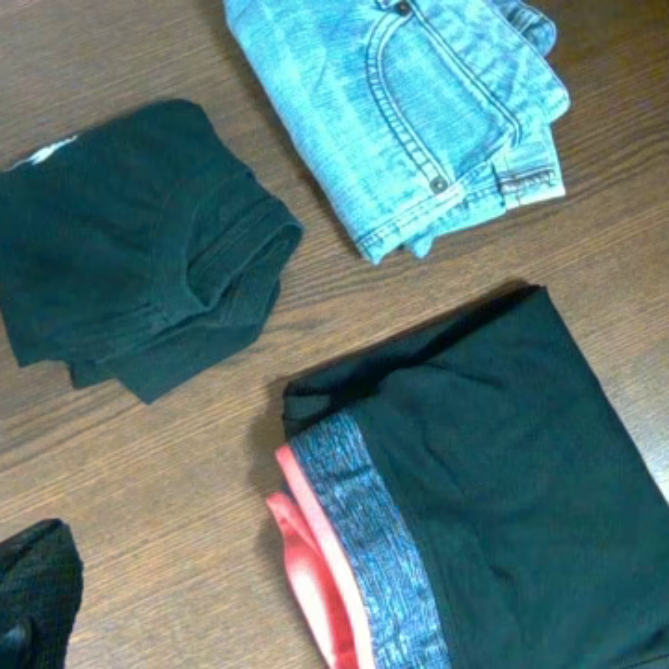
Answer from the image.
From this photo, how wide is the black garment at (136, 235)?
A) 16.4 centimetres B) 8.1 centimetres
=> A
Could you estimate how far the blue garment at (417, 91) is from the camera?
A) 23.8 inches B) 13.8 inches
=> B
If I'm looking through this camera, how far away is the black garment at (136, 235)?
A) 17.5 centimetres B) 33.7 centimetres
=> B
